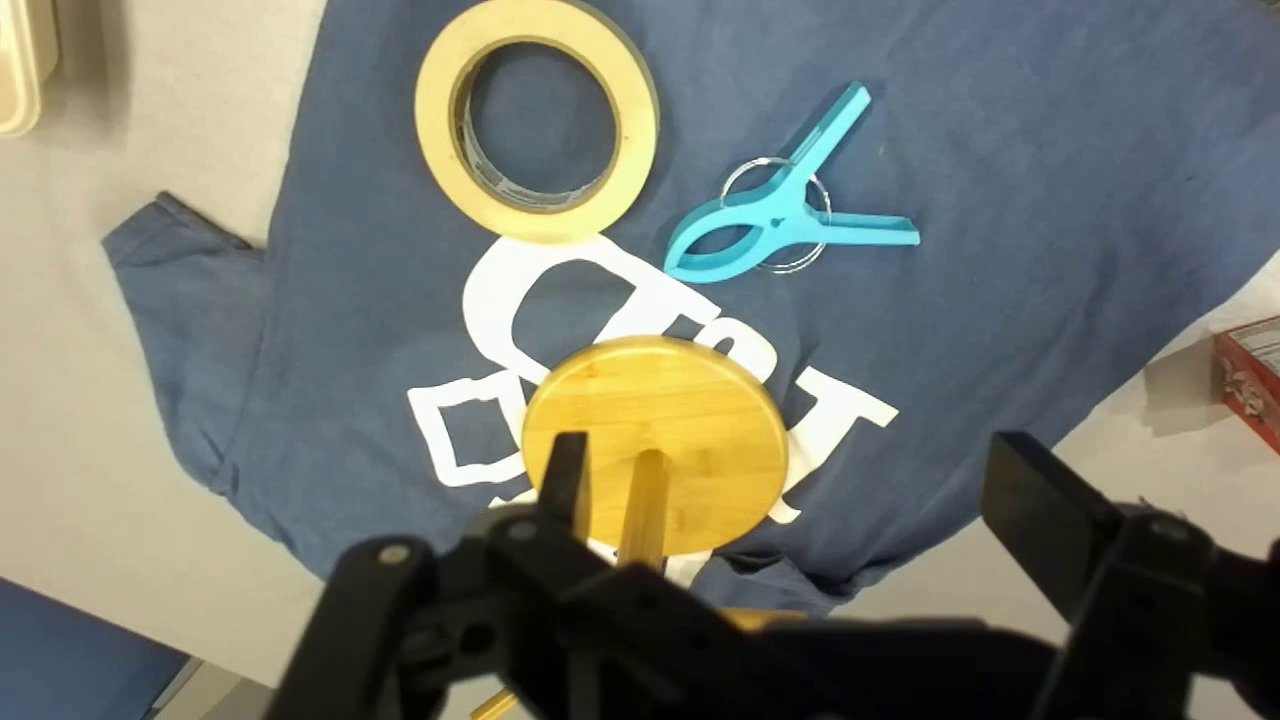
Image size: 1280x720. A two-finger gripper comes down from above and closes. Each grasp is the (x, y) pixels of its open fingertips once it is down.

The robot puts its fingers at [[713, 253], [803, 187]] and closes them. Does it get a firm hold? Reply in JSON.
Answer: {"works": false, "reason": "too_narrow"}

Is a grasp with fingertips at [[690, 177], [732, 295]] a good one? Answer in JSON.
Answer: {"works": true}

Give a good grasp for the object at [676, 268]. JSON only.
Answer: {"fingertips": [[745, 165], [788, 261]]}

